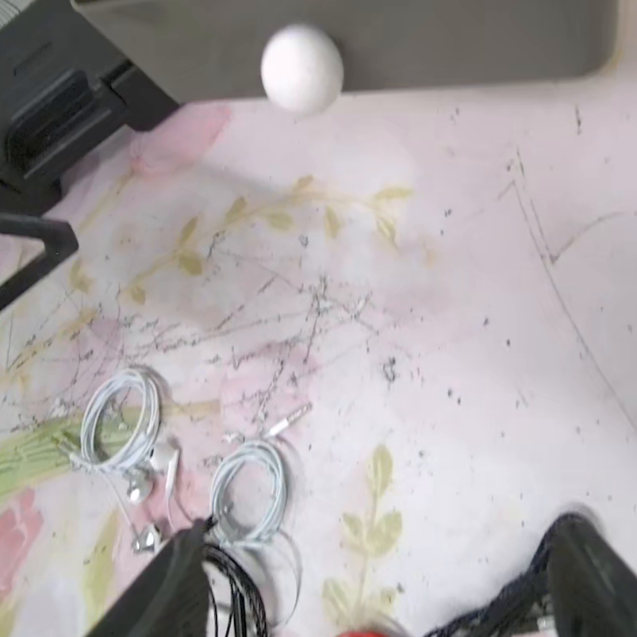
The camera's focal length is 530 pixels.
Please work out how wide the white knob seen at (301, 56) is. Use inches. 1
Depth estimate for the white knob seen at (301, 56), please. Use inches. 7
